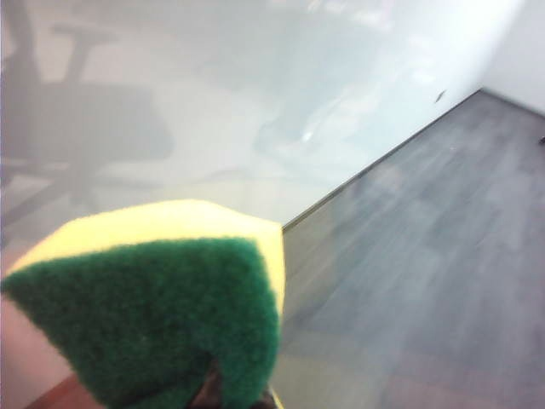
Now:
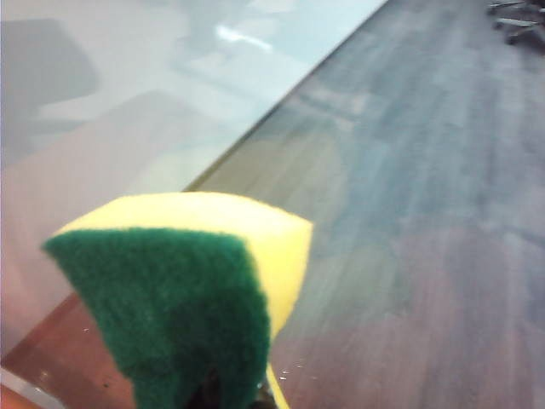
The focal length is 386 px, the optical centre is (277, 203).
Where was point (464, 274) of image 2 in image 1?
out of view
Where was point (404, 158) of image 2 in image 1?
[455, 273]
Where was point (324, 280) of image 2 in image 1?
[362, 398]
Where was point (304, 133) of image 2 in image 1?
[352, 228]
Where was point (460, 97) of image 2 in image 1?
[513, 219]
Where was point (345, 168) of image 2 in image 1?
[392, 272]
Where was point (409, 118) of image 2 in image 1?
[460, 232]
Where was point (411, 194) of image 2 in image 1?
[462, 315]
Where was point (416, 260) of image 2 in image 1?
[467, 393]
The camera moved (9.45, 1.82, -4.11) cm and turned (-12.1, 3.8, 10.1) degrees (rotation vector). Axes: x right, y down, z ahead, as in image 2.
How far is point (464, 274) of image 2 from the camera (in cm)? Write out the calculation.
Same point in image 1: out of view, so can't triangulate
Depth ≈ 150.7 cm
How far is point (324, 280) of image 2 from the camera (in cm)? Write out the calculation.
Same point in image 1: (362, 398)
Lens distortion: small
With the camera's turn undone = (362, 398) rotated by (12.1, -3.8, -10.1) degrees = (353, 289)
Shift in x = 353 - 324 = 29 px
Pixels from centre = 353 - 277 = 76 px
Depth = (focal length · move right - pixels from centre · move ahead) / shift = (386 · 9.45 - 76 · (-4.11)) / 29 = (3647.7 - (-312.36)) / 29 = 3960.06 / 29 = 136.6 cm
